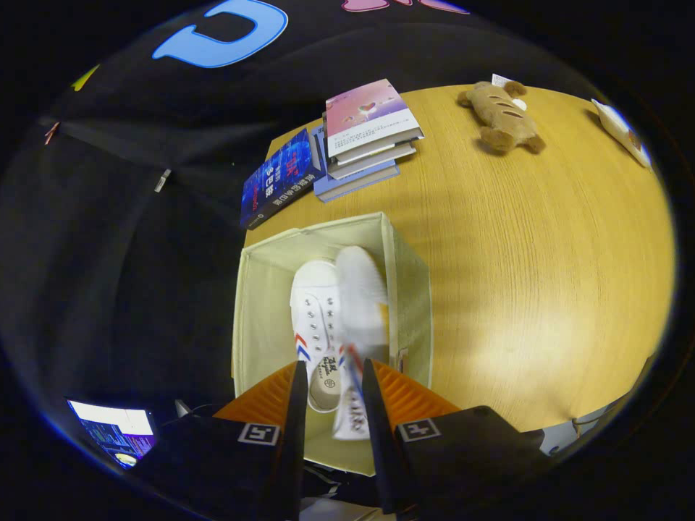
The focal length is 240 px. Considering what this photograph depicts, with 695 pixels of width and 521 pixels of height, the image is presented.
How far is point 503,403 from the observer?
0.689 ft

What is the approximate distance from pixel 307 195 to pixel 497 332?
1.530ft

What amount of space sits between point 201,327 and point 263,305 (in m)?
0.736

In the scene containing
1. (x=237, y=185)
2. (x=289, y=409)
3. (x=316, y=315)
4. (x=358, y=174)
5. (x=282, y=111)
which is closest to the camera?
(x=289, y=409)

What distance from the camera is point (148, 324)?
629mm

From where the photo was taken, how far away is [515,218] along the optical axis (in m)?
0.277

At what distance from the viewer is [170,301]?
2.344ft

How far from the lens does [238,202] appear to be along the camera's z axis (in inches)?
36.40

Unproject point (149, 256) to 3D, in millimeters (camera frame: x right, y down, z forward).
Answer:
(-737, -27, 661)

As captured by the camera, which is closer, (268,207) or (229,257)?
(268,207)

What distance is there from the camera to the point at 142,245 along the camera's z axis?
638 mm

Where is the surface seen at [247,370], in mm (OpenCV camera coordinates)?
(-121, 154, 242)

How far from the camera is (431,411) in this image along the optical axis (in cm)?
7.8

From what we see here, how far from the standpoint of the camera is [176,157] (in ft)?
2.206

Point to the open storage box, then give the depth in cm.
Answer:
[259,310], 28.7 cm

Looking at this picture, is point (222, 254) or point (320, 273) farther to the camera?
point (222, 254)

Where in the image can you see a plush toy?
[502,115]

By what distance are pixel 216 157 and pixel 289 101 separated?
430 mm

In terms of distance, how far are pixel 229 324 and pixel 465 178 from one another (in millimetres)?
1007

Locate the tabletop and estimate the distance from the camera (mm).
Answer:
(516,275), 261 mm
